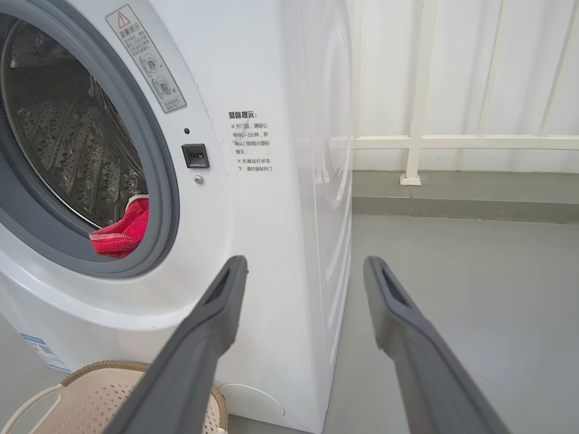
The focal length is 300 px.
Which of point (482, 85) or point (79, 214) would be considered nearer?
point (79, 214)

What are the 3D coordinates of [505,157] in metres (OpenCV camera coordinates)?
(0.758, -0.209, 1.007)

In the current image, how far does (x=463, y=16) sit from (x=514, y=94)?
0.282 meters

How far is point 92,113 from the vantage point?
0.590 metres

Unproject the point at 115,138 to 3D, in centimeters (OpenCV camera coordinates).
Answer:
(-38.3, -17.4, 65.1)

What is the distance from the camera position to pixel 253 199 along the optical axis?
0.800 feet

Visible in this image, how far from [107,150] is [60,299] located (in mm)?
324

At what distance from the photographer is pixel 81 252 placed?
405mm

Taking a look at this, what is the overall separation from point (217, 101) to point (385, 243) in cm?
76.5

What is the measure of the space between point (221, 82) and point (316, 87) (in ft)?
0.299

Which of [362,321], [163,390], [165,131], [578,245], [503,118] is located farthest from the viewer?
[503,118]

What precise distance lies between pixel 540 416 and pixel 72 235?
75.6cm

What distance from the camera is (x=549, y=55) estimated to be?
789 mm

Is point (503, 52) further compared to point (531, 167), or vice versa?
point (531, 167)

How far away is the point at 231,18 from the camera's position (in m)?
0.178

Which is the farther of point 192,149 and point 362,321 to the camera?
point 362,321

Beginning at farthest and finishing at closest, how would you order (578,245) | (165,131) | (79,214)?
(578,245) > (79,214) > (165,131)

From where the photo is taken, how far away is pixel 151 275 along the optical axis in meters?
0.366

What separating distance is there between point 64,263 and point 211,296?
436 millimetres

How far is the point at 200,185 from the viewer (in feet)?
0.898

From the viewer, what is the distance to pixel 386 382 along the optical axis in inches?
20.18

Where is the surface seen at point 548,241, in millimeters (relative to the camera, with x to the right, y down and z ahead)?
(717, 68, 784)

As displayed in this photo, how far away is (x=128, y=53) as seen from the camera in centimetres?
22.6
